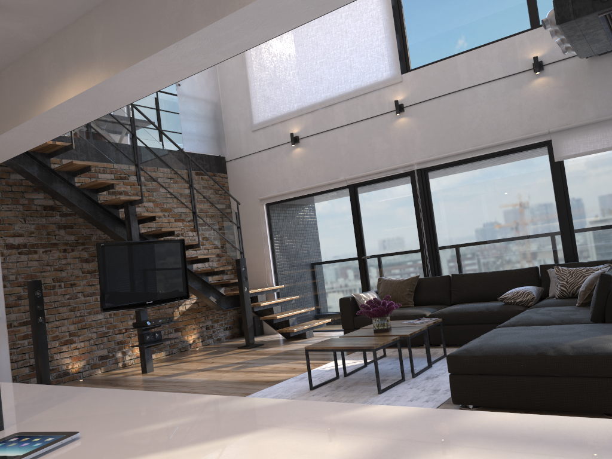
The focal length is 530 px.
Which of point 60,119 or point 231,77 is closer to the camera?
point 60,119

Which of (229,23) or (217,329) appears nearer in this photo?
(229,23)

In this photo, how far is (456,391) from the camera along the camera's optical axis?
3.27 metres

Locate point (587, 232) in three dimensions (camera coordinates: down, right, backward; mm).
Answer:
(-59, 3061, -5756)

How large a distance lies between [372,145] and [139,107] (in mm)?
3375

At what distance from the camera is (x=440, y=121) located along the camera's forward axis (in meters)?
6.60

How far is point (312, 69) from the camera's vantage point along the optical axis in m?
7.68

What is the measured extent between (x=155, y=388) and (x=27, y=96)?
2.92 metres

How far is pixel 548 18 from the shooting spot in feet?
12.7

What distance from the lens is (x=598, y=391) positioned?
2811 millimetres

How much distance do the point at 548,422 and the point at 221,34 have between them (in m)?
2.41

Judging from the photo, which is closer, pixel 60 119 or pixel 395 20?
pixel 60 119

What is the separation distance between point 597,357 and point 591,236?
11.1 feet

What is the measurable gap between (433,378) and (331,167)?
4082 mm

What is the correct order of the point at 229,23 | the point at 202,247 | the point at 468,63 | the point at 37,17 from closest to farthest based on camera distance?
the point at 229,23, the point at 37,17, the point at 468,63, the point at 202,247

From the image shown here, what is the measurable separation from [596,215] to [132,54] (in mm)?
4999

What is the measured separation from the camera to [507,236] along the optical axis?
6.25 metres

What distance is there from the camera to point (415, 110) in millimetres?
6793

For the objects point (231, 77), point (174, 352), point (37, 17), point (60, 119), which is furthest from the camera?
point (231, 77)

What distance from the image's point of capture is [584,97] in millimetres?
5660

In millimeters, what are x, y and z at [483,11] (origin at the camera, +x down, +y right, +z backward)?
(-2699, 2118, -6312)

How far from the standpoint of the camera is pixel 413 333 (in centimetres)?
432

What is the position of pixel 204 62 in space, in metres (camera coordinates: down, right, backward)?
(-1.00, -0.58, -3.01)
